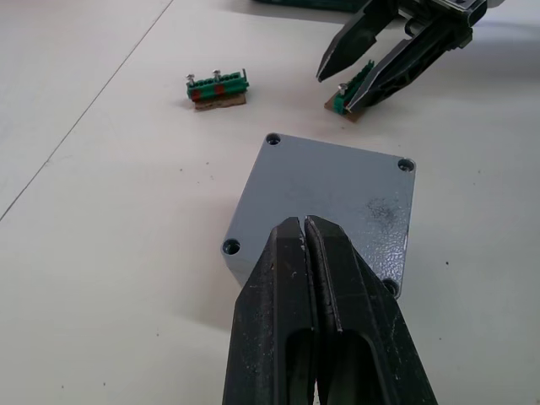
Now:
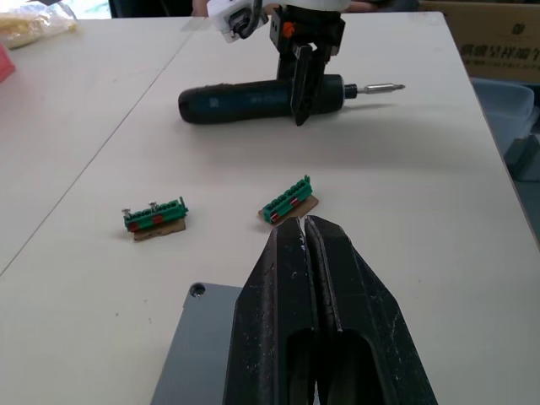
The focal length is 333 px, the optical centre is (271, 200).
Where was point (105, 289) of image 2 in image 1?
[170, 152]
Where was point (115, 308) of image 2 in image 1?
[180, 168]
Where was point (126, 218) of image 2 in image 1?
[189, 85]
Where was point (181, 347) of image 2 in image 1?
[261, 185]
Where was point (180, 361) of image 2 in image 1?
[261, 196]
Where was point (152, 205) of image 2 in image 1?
[215, 73]
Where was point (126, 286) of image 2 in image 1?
[189, 150]
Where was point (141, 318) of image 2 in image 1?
[205, 178]
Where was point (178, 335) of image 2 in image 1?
[257, 176]
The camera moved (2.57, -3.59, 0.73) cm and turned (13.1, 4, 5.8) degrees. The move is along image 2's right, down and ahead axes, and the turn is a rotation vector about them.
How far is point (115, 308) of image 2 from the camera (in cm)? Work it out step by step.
Match in image 1: (180, 168)
Lens distortion: small
With the camera's turn undone = (180, 168) rotated by (-13.1, -4, -5.8) degrees = (155, 255)
Disparity in y = 255 - 308 = -53 px
Pixels from centre = 255 - 200 = 55 px
Depth = (focal length * move down - pixels from centre * move ahead) / disparity = (333 * (-3.59) - 55 * 0.73) / (-53) = (-1195.47 - 40.15) / (-53) = -1235.62 / (-53) = 23.3 cm
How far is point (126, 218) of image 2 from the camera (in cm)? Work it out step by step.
Match in image 1: (189, 85)
Lens distortion: small
With the camera's turn undone = (189, 85) rotated by (-13.1, -4, -5.8) degrees = (161, 173)
Disparity in y = 173 - 218 = -45 px
Pixels from centre = 173 - 200 = -27 px
Depth = (focal length * move down - pixels from centre * move ahead) / disparity = (333 * (-3.59) - (-27) * 0.73) / (-45) = (-1195.47 - (-19.71)) / (-45) = -1175.76 / (-45) = 26.1 cm
